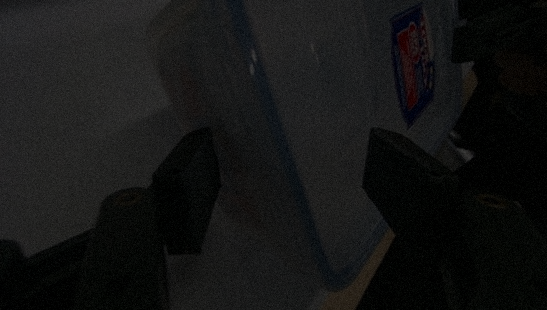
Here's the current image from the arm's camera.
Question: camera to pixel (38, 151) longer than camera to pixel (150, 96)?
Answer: no

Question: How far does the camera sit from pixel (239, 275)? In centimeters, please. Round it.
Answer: 14

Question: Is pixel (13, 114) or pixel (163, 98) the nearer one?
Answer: pixel (13, 114)

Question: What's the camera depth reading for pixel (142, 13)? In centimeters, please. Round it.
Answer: 18

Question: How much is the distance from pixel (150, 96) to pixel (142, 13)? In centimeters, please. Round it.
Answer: 6

